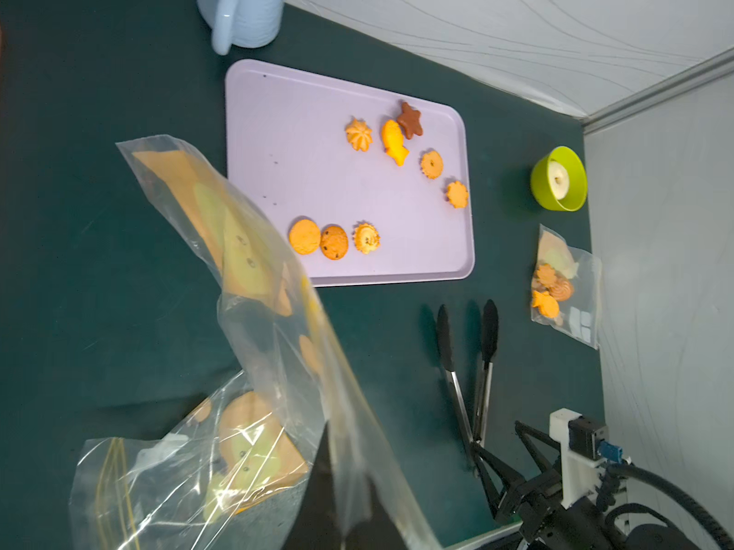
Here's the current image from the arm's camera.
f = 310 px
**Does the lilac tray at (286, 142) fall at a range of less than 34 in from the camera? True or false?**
True.

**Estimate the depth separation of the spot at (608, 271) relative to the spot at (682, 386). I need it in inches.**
4.0 in.

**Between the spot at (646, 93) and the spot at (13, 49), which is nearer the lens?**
The spot at (13, 49).

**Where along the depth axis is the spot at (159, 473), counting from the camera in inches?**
11.8 in.

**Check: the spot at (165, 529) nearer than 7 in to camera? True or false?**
False.

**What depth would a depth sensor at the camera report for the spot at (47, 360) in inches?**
10.6 in.

